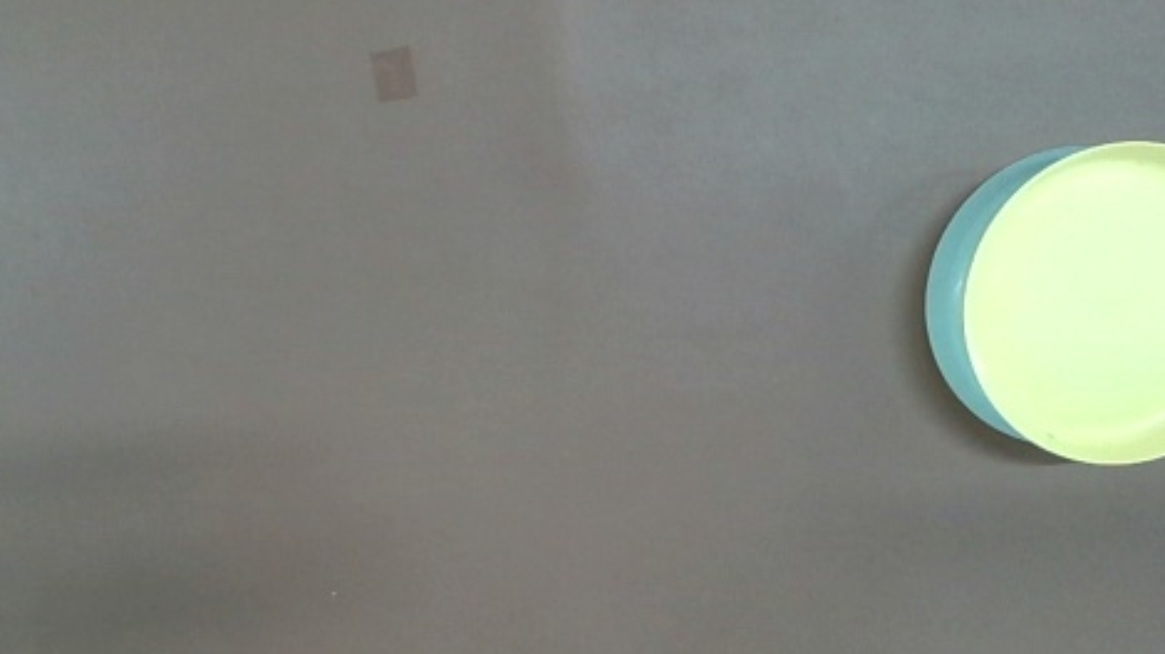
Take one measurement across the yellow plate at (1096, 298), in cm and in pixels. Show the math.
True size ≈ 18.6 cm
Edge pixels: (1098, 147), (1098, 462)
Size in pixels = 462 - 147 = 315 px
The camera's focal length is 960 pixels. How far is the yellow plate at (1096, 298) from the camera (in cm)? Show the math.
Distance from the camera = focal length · true size / size in pixels = 960 · 18.6 / 315 = 56.7 cm
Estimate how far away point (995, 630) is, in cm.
60.1
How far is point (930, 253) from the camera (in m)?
0.576
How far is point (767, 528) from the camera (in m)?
0.594
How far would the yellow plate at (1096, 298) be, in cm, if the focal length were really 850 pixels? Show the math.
Distance from the camera = focal length · true size / size in pixels = 850 · 18.6 / 315 = 50.2 cm
